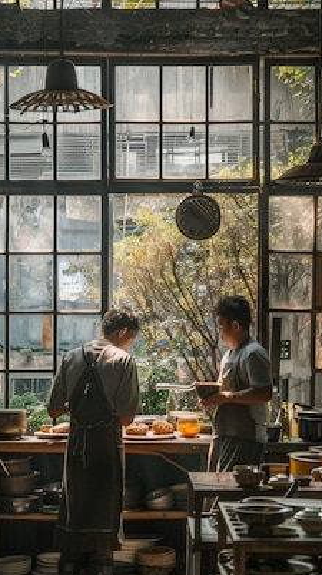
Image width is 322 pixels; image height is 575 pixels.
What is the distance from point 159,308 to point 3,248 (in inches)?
49.4

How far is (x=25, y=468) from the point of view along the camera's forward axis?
767cm

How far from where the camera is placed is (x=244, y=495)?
17.4 feet

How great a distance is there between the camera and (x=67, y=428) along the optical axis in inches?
306

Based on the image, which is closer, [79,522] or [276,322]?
[79,522]

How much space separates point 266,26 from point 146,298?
7.23 ft

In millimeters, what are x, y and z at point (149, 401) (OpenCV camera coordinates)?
(-87, 865, 8268)

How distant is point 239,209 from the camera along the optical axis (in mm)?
8201

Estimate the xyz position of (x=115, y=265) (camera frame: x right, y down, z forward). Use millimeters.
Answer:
(-346, -167, 8244)

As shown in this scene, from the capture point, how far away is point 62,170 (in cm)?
821

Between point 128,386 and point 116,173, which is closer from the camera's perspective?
point 128,386

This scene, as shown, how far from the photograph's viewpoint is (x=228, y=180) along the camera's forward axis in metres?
8.15

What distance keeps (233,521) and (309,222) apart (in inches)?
175

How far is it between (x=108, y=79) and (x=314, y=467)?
3.59 metres

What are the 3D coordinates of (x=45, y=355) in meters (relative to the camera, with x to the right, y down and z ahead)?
(-0.87, 0.51, 8.14)

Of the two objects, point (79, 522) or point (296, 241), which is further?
point (296, 241)

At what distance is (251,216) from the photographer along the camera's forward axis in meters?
8.20

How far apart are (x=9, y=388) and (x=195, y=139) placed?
2329 millimetres

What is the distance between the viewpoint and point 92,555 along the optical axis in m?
6.84

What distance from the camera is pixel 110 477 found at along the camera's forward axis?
6.83 meters

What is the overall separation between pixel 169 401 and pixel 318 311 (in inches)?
50.9
